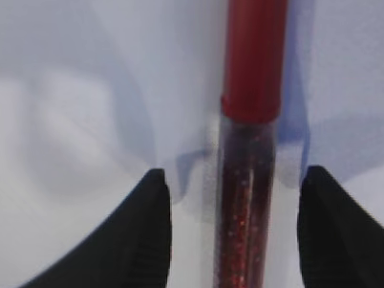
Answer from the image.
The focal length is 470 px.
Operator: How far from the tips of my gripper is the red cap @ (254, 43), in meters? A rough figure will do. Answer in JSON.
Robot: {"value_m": 0.04}
